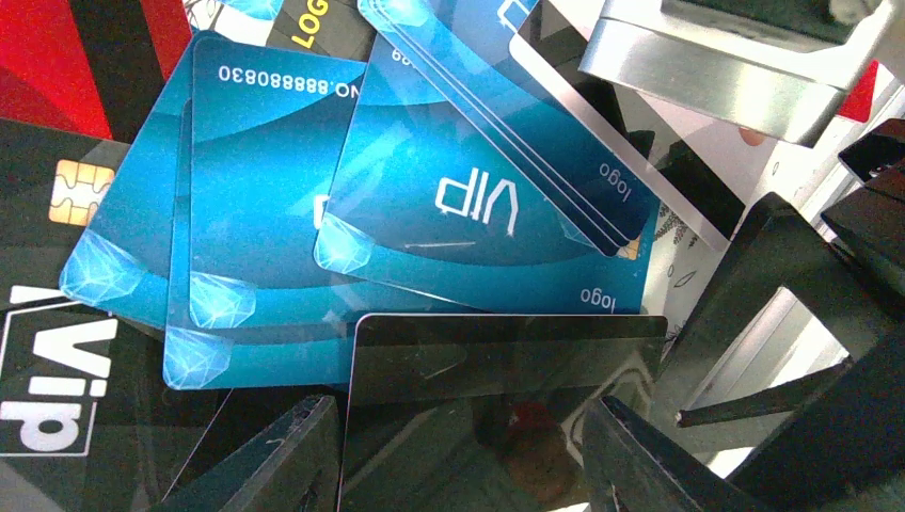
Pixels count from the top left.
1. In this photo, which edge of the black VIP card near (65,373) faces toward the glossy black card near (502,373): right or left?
Right.
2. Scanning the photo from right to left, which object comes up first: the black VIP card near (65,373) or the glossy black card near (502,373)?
The glossy black card.
